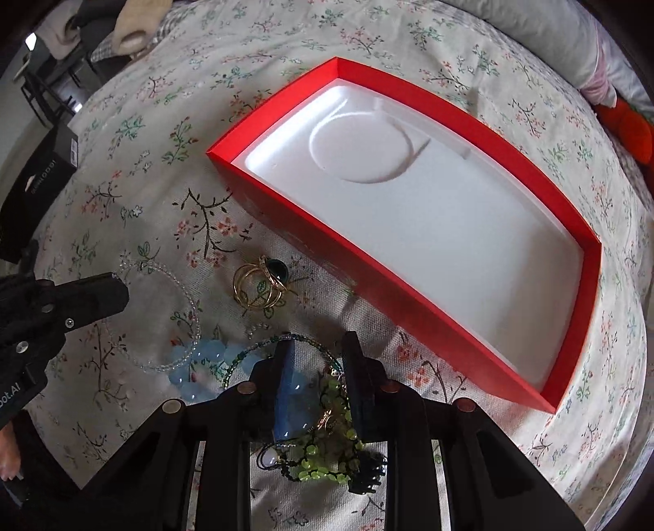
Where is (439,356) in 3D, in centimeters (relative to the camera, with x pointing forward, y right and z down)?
(11.7, 6.2, 4.2)

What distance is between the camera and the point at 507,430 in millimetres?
98

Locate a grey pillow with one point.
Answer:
[543,44]

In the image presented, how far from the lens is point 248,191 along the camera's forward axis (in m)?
0.098

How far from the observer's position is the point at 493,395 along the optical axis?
101mm

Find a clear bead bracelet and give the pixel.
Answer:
[179, 294]

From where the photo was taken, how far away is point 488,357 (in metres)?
0.064

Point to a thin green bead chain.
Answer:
(299, 338)

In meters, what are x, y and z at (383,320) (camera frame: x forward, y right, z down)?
(0.125, 0.032, 0.022)

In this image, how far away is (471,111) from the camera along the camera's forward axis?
164 mm

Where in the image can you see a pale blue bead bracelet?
[204,360]

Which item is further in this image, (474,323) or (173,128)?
(173,128)

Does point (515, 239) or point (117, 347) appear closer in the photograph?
point (515, 239)

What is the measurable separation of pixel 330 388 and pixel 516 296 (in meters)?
0.099

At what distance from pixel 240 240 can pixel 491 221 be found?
0.131m

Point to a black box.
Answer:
(36, 179)

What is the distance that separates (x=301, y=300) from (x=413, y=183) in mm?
81

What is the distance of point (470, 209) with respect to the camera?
3.81 inches

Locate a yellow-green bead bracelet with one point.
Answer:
(322, 461)

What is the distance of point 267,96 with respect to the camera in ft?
0.530

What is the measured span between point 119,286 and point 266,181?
94 millimetres

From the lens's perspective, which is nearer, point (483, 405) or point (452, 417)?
point (452, 417)

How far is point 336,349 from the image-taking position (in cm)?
12.5
